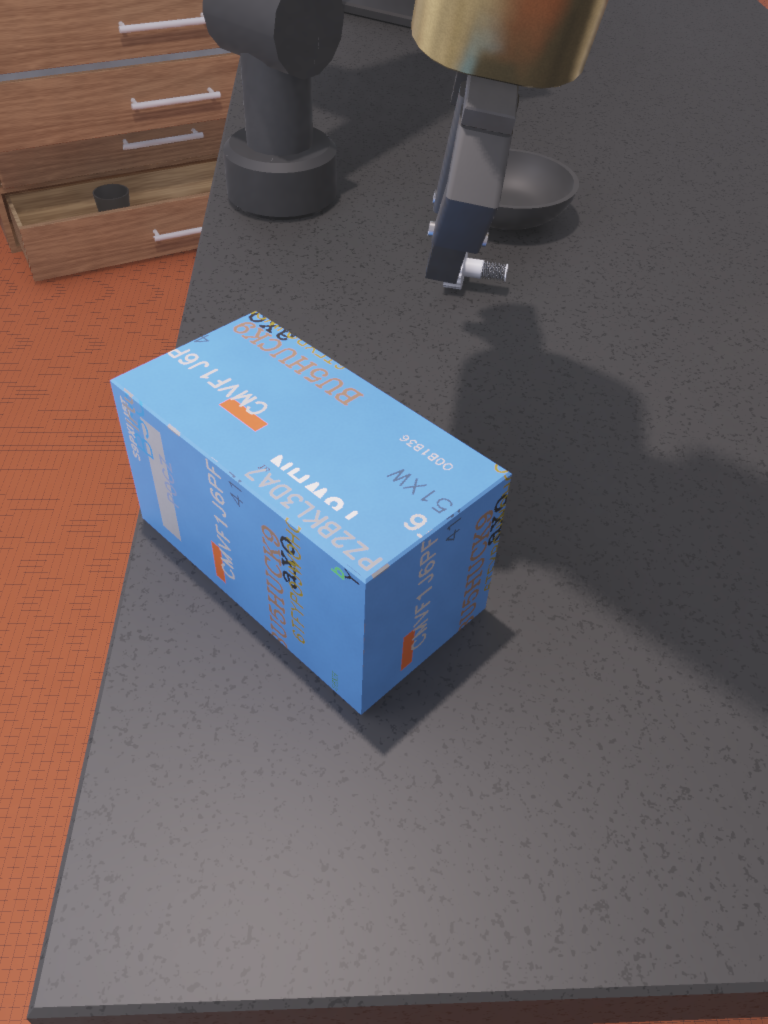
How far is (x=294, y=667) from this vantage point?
29.5 centimetres

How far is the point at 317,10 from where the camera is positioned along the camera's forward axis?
453 mm

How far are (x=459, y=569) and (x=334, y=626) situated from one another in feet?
0.150

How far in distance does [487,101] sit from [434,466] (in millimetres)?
106

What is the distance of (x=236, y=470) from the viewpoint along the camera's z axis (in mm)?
262

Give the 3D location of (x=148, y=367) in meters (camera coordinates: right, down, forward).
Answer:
(-0.082, -0.050, 0.297)

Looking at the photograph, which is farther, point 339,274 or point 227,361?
point 339,274

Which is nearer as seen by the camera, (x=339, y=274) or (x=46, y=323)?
(x=339, y=274)

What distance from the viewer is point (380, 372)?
0.416 meters

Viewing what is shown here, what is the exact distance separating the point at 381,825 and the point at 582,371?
25.3cm

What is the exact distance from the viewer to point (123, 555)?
123.0cm

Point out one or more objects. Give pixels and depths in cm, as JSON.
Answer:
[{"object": "box", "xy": [313, 500], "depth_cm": 25.4}]

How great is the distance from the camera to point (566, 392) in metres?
0.410

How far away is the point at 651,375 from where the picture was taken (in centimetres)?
42.2

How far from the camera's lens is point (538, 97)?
678 millimetres

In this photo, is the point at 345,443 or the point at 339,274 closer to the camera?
the point at 345,443

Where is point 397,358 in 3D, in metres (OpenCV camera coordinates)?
(0.007, -0.076, 0.424)

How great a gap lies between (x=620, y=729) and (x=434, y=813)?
0.229 ft
